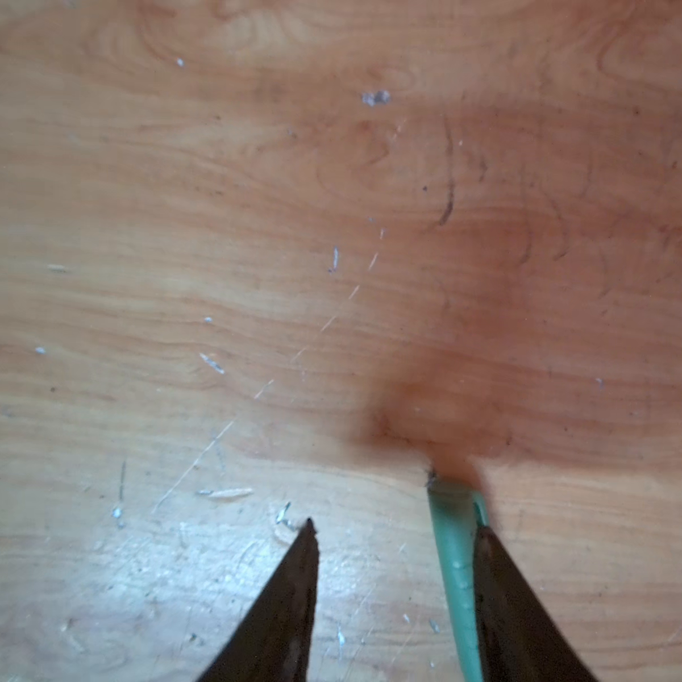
* **the dark green pen at (453, 550) horizontal offset from tool tip:** 1.8 cm to the right.
